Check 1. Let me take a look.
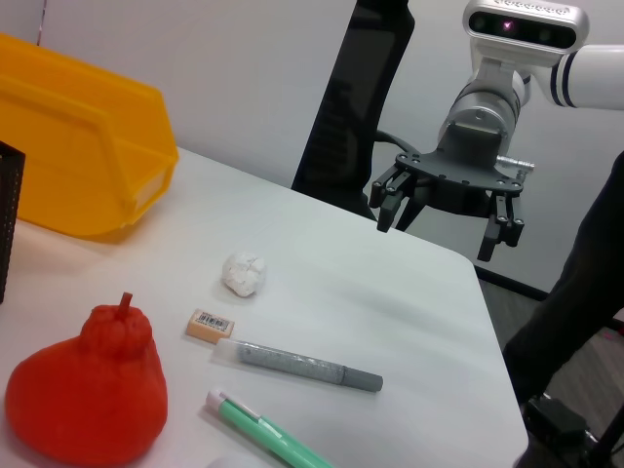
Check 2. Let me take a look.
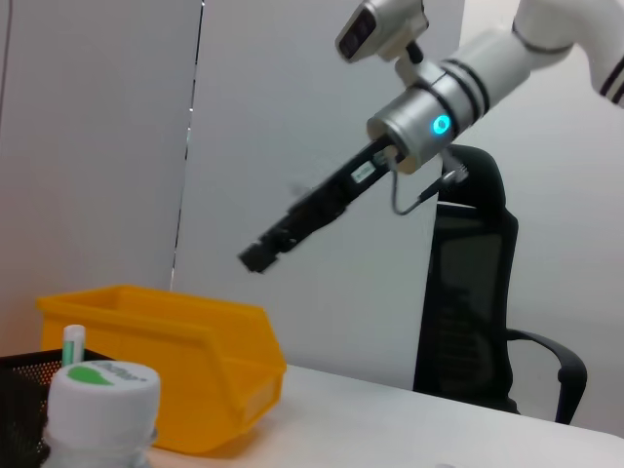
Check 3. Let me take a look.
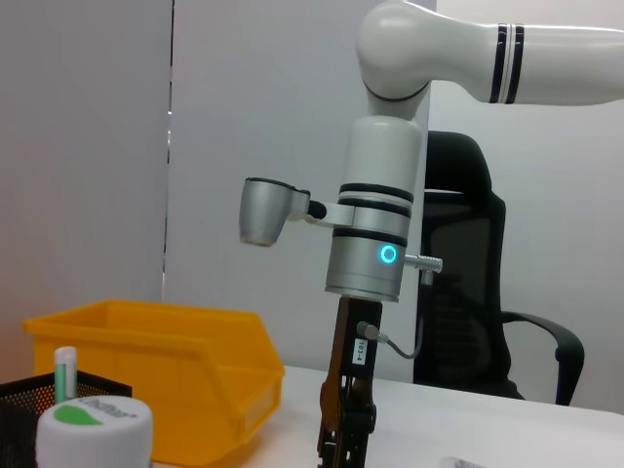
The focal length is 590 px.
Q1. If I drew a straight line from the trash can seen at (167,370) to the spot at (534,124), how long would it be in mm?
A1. About 2339 mm

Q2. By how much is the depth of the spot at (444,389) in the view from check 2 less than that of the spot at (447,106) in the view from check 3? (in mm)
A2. 749 mm

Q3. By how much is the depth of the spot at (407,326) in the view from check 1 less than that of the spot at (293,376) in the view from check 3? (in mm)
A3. 245 mm

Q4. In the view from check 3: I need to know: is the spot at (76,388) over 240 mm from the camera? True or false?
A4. True

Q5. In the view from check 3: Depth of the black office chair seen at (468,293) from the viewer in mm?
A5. About 1833 mm

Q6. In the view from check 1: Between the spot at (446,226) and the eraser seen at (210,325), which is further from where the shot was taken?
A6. The spot at (446,226)

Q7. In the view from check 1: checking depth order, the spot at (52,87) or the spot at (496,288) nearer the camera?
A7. The spot at (52,87)

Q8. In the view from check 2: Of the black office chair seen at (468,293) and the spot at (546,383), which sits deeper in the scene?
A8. The spot at (546,383)

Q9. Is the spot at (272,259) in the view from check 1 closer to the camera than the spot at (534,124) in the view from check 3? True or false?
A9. True

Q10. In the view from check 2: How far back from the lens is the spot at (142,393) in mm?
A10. About 174 mm

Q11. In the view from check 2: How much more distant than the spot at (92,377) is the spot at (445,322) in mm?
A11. About 1671 mm

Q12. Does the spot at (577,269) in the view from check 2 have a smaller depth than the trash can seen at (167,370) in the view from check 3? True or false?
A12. False

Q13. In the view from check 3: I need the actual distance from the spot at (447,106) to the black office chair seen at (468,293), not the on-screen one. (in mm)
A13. About 1068 mm

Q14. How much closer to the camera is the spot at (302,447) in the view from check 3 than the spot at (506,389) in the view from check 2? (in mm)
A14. 1199 mm

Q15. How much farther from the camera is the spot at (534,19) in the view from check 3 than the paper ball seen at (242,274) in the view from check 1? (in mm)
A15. 1862 mm

